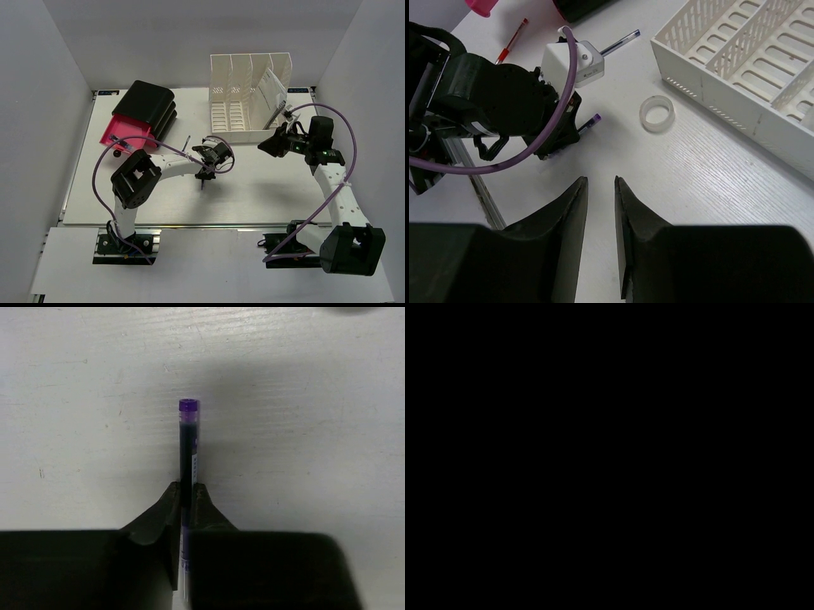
**Would you need to slide right to line up with the blue pen seen at (621, 42)?**
Yes

**please estimate depth for the blue pen seen at (621, 42)**
Measured from the camera, the blue pen seen at (621, 42) is 44.3 centimetres away.

